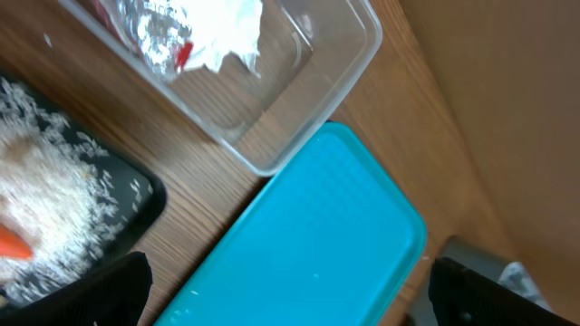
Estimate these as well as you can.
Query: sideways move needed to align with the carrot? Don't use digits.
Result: Left twenty-two centimetres.
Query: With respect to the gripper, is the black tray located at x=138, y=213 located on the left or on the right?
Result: Left.
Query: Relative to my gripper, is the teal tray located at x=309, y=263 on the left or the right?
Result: Right.
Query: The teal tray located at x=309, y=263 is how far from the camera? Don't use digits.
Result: Forty centimetres.
